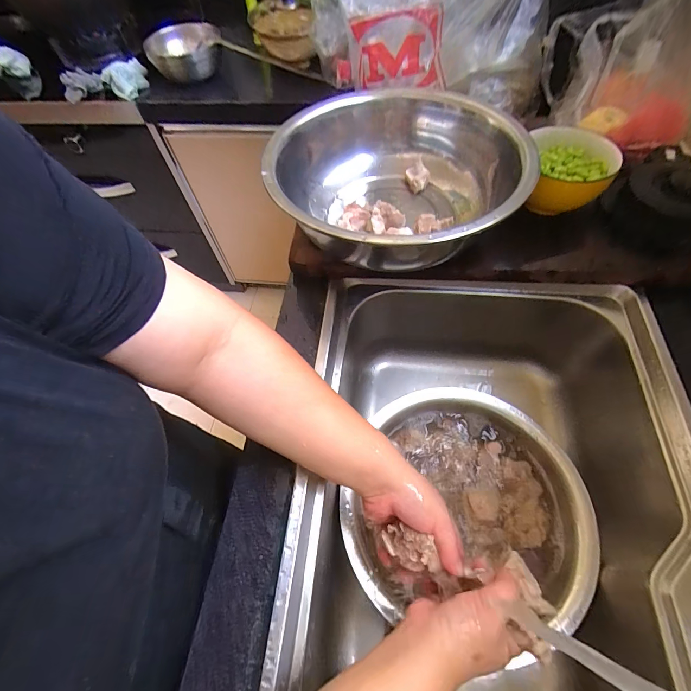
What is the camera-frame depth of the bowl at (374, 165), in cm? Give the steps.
Edges: (260, 172), (539, 172)
Real size parallel to the image plane ≈ 39.4 cm
Size in the image = 539 - 260 = 279 px
Focal length ≈ 350 px
Distance from the camera = focal length × real size / size in the image = 350 × 39.4 / 279 = 49.4 cm
